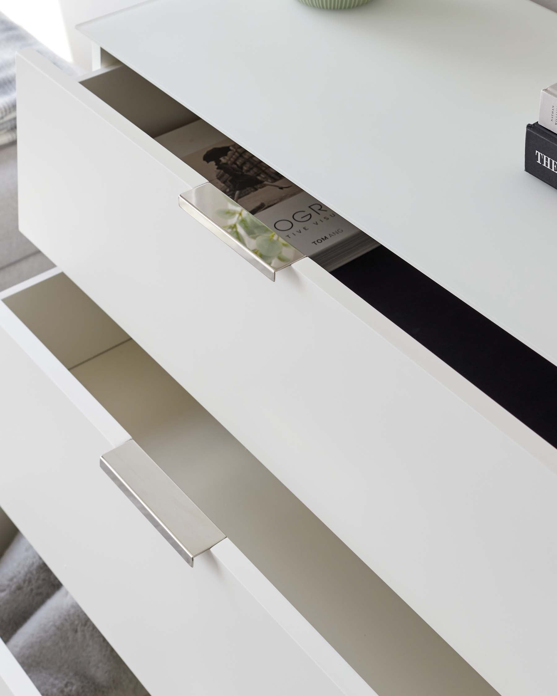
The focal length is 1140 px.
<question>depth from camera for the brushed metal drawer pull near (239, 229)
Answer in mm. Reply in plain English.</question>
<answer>Close to 873 mm.</answer>
